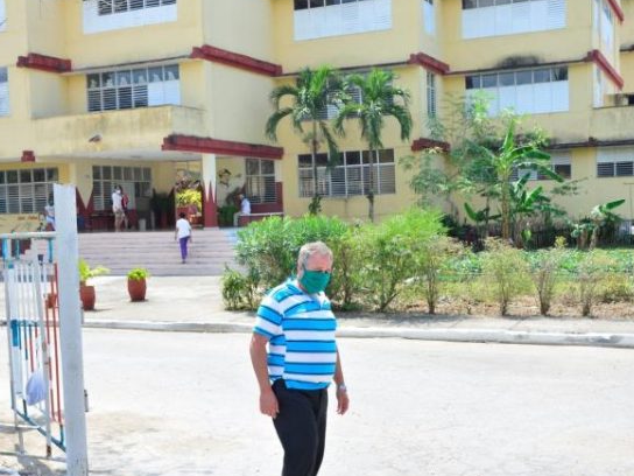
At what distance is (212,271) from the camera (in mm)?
25385

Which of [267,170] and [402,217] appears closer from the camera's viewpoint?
[402,217]

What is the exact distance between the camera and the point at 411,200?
3141 cm

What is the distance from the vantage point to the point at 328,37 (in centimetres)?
3244

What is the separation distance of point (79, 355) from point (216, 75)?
83.1ft

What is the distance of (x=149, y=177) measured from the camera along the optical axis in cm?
3655

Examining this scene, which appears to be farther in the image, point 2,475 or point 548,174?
point 548,174

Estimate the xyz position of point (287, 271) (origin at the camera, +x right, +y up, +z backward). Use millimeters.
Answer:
(-521, -581, -15208)

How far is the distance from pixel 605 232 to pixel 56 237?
2591 cm

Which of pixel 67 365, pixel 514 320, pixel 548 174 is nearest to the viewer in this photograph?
pixel 67 365

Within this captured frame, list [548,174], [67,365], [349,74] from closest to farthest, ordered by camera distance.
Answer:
[67,365] → [548,174] → [349,74]

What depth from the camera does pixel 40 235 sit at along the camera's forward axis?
5690 millimetres

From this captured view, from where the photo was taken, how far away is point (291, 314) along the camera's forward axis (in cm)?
489

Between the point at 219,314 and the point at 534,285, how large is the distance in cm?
554

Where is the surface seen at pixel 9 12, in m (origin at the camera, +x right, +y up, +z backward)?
(-11.00, 8.08, -30.96)

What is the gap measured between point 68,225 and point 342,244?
30.6 ft

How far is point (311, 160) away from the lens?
109 feet

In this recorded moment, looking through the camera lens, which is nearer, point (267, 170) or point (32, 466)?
point (32, 466)

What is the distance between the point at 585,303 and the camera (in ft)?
44.6

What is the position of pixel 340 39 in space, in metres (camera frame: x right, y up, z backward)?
(0.88, 7.35, -32.26)

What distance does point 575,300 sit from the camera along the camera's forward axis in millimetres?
14234

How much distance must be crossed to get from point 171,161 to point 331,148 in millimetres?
8701

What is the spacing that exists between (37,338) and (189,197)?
27.2m
